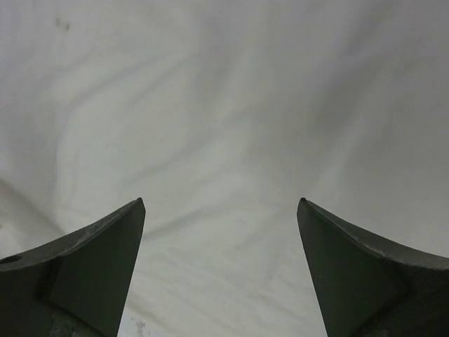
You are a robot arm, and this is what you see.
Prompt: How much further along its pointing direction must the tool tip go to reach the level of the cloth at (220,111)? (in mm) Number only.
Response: 91

